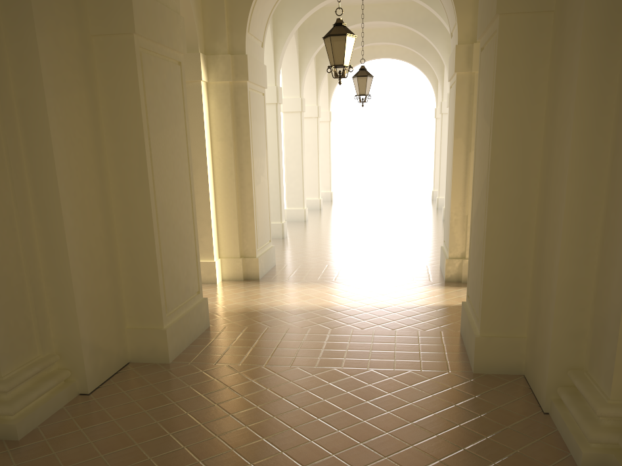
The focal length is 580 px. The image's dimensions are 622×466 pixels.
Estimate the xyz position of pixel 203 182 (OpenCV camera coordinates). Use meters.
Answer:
(-1.92, -0.88, 10.61)

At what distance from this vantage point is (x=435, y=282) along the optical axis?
34.4 feet

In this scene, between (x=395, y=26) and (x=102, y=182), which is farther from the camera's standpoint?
(x=395, y=26)

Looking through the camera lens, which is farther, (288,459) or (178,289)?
(178,289)

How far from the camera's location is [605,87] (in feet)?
15.4

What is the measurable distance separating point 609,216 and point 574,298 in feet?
2.63

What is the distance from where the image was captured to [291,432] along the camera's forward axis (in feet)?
16.0

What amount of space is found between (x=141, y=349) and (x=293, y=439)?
2.71 meters

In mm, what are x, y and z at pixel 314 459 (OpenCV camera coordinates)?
(31, 1816, 4423)

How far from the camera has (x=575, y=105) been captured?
15.6ft

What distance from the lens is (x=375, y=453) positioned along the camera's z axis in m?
4.49

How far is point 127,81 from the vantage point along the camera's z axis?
632 centimetres

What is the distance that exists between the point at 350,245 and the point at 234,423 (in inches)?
395

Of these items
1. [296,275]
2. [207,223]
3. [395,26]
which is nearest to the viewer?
[207,223]

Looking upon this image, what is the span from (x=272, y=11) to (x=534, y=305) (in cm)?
829

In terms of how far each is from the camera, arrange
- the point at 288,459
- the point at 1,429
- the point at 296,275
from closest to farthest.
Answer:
1. the point at 288,459
2. the point at 1,429
3. the point at 296,275

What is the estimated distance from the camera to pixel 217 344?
734 centimetres

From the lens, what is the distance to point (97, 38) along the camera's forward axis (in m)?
6.30

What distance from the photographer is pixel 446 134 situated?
74.4 feet

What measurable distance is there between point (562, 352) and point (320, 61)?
1961cm

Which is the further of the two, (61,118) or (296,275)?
(296,275)

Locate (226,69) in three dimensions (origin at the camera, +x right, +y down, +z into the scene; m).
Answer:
(-1.47, -2.80, 10.53)

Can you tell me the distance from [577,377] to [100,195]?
504cm
